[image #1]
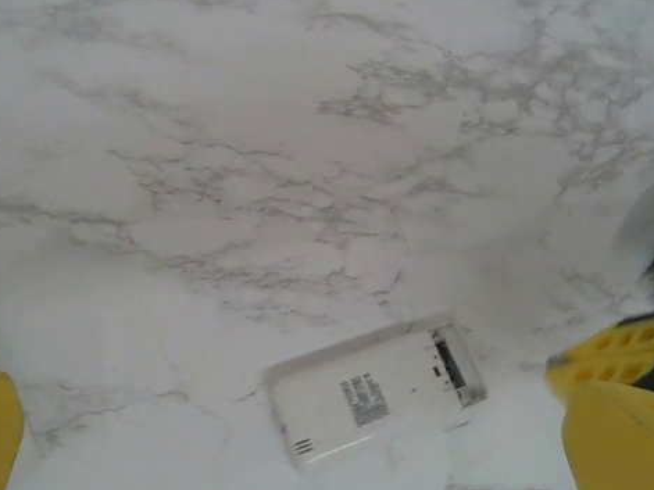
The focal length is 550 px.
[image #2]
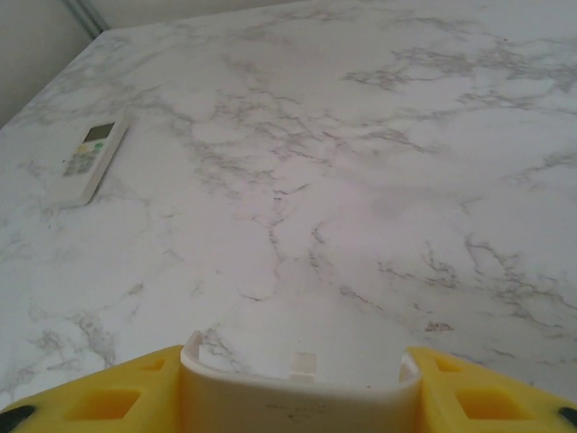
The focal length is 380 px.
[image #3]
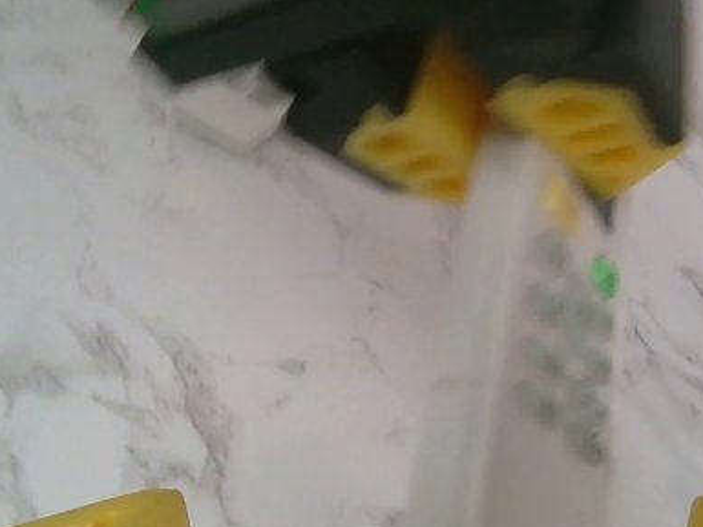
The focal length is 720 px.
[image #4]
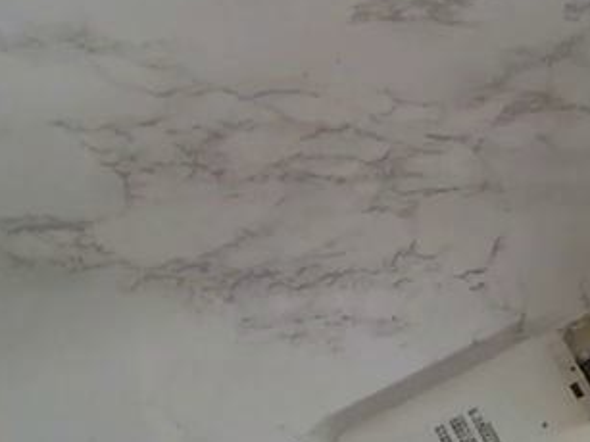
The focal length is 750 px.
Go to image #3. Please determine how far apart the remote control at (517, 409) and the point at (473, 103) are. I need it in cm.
5.7 centimetres
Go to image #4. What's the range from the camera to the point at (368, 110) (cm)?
36.1 centimetres
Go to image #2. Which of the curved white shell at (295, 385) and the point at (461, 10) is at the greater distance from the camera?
the point at (461, 10)
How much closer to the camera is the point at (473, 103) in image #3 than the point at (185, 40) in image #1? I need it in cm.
26.9 centimetres
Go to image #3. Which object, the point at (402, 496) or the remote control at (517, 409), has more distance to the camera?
the point at (402, 496)
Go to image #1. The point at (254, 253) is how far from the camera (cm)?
34.5 centimetres
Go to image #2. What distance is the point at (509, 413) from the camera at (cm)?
6.3 centimetres
